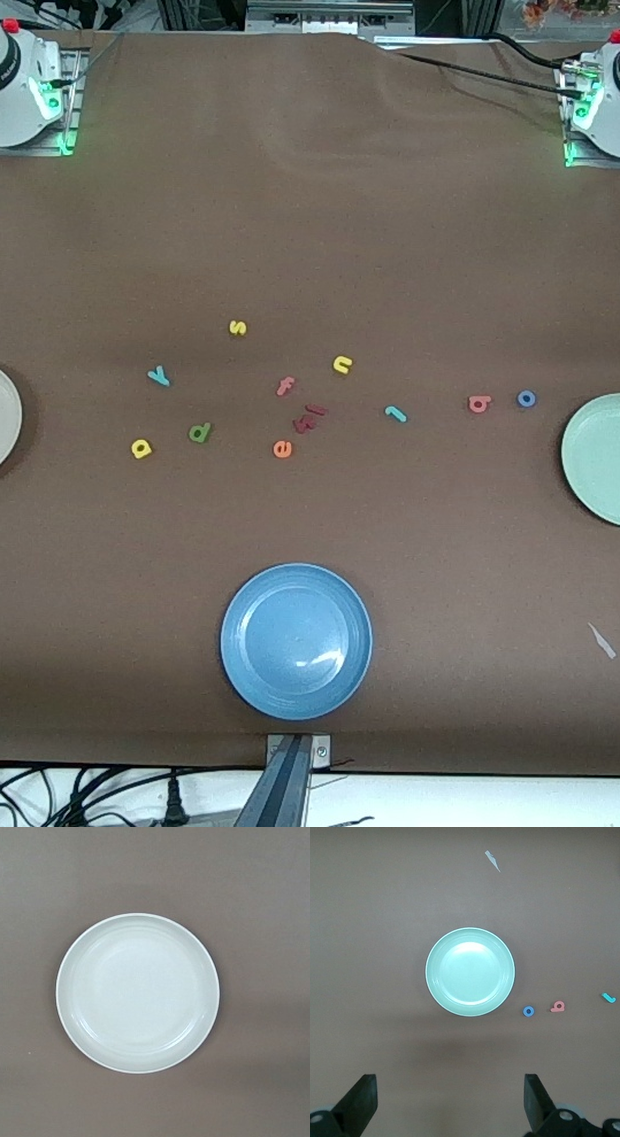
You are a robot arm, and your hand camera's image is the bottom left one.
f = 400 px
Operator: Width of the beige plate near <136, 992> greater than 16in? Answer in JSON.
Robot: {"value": false}
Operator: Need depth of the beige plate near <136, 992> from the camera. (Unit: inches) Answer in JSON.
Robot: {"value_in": 19.6}
